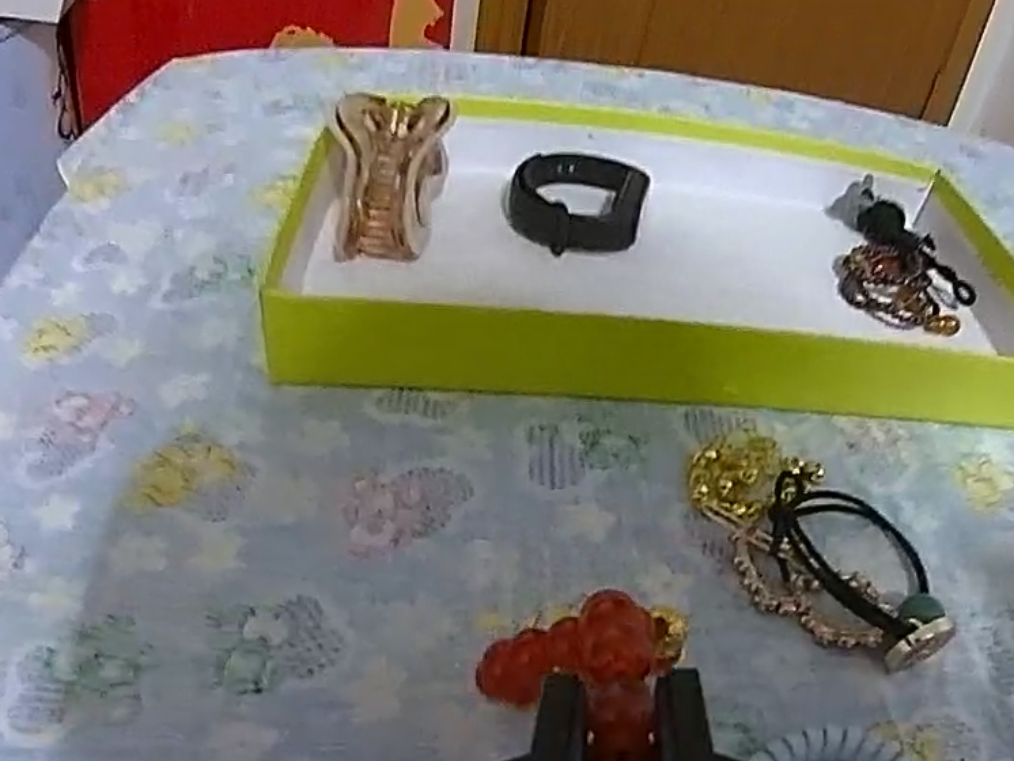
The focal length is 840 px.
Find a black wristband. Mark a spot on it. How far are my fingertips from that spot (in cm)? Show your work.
Where the fingertips would meet: at (615, 695), depth ≈ 13.1 cm
Black wristband: at (533, 216), depth ≈ 29.7 cm
Forward = object depth − fingertip depth = 29.7 − 13.1 = 16.6 cm
Right of the fingertips ≈ -3.0 cm
Down from the fingertips ≈ -13.1 cm
Straight-line distance = √(forward² + right² + down²) = √(16.6² + (-3.0)² + (-13.1)²) = 21.4 cm
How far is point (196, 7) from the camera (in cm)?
62.5
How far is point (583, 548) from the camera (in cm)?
21.5
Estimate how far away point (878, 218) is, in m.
0.35
